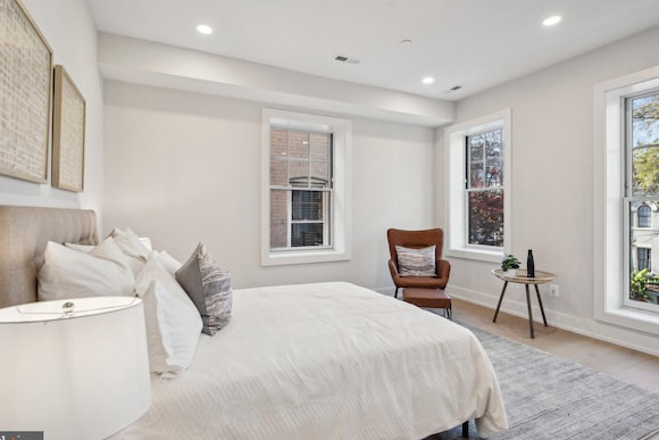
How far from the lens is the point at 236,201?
3.72 metres

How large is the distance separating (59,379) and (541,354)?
3.29 m

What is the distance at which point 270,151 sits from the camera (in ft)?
13.8

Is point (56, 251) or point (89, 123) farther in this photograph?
point (89, 123)

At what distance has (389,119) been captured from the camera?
4.58m

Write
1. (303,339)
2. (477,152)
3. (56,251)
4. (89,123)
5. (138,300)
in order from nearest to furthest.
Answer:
(138,300) < (56,251) < (303,339) < (89,123) < (477,152)

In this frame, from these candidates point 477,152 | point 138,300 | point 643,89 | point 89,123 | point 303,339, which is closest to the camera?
point 138,300

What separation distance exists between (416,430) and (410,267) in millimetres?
2510

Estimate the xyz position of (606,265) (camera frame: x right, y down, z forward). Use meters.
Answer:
(2.55, 0.42, 3.13)

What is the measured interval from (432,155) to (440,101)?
78cm

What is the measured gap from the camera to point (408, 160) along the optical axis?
4829 millimetres

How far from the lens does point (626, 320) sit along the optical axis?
2995 millimetres

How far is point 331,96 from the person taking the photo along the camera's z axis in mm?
3829

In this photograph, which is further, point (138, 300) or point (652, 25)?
point (652, 25)

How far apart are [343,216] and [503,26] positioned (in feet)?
8.36

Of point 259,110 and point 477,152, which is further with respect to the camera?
point 477,152

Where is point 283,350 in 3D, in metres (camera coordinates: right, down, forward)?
(-0.20, 0.58, 1.51)

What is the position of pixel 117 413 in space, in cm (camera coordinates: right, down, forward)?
(-39, 35, 63)

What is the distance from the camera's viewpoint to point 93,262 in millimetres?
1235

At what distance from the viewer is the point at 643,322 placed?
288cm

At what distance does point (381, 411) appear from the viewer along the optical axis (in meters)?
1.51

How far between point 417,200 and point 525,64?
6.88 feet

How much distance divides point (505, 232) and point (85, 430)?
4.30m
